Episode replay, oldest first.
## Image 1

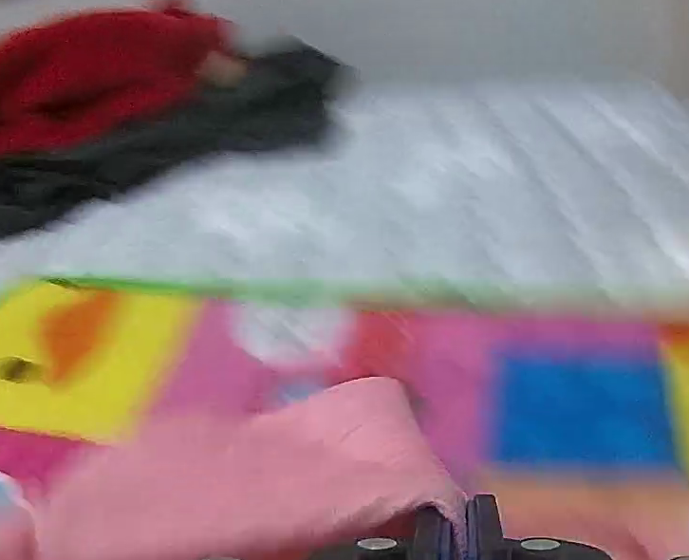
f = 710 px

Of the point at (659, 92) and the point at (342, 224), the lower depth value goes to the point at (342, 224).
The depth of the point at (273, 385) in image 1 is thirty-two centimetres.
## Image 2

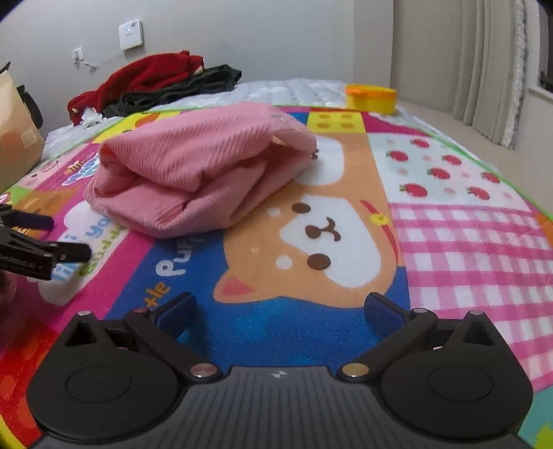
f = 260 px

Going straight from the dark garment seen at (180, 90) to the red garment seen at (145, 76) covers nineteen centimetres.
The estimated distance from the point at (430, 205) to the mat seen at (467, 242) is six centimetres.
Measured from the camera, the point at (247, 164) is twenty centimetres away.
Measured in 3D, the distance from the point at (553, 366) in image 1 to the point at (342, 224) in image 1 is eighteen centimetres.
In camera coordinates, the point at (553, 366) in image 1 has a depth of thirty-one centimetres.
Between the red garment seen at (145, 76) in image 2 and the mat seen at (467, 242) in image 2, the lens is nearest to the mat.
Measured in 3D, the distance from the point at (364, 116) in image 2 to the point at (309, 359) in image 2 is forty-two centimetres.
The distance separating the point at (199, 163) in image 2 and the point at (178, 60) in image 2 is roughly ninety-four centimetres.
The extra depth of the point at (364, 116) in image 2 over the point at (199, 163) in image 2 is twenty-four centimetres.
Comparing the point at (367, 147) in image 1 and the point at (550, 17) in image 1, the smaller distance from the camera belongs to the point at (367, 147) in image 1.
